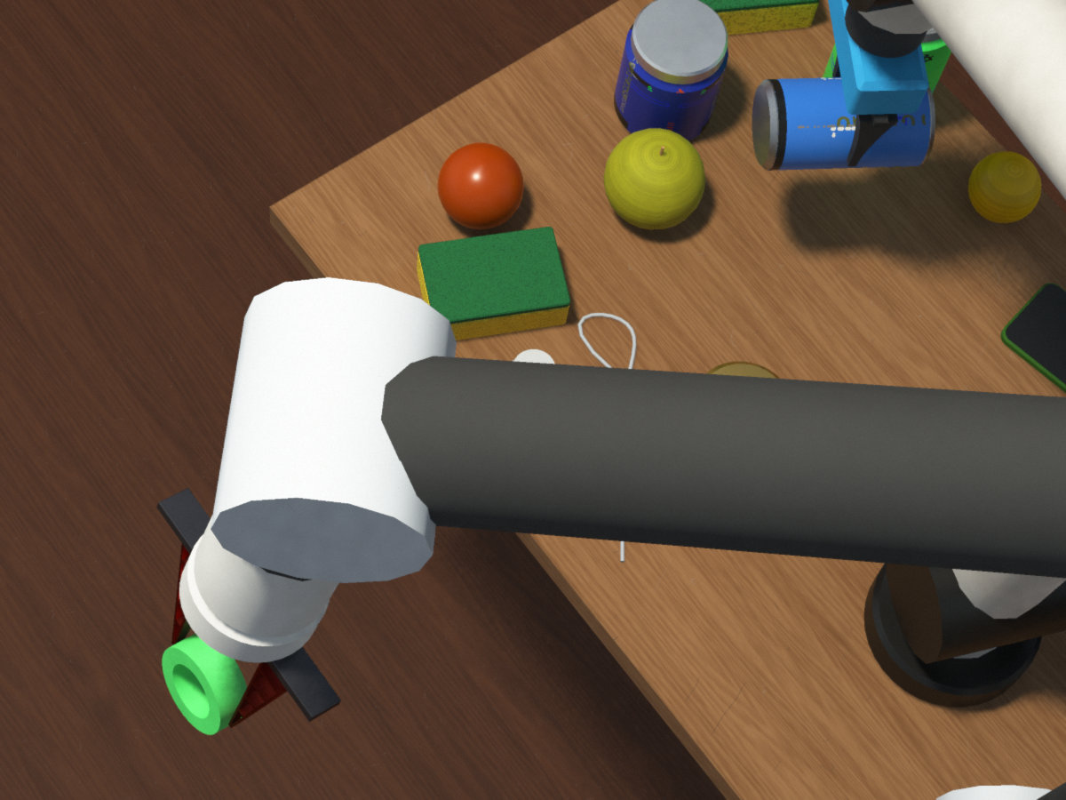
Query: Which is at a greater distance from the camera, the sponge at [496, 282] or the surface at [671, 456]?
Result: The sponge at [496, 282].
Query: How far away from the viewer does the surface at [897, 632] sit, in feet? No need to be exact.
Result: 5 feet.
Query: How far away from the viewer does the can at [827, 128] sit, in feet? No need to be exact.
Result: 5 feet.
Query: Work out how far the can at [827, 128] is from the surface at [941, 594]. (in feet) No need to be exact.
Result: 1 foot.
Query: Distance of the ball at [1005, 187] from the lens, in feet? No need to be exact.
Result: 6 feet.
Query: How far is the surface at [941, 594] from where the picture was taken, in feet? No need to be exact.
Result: 5 feet.
